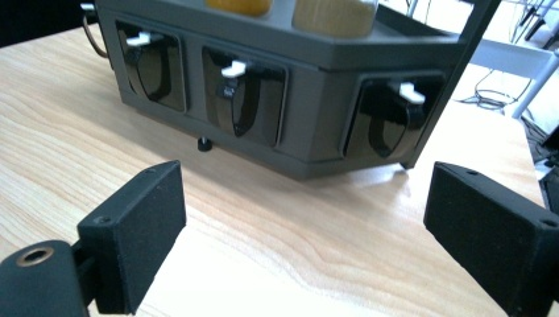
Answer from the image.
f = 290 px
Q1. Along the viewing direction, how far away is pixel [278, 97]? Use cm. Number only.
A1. 23.7

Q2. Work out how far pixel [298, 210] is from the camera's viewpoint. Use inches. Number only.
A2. 10.9

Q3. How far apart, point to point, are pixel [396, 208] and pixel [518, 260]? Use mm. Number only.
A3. 235

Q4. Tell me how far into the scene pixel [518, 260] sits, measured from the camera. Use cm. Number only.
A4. 6.5

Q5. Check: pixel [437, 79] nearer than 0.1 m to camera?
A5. Nope.

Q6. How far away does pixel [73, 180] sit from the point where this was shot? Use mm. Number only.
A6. 282

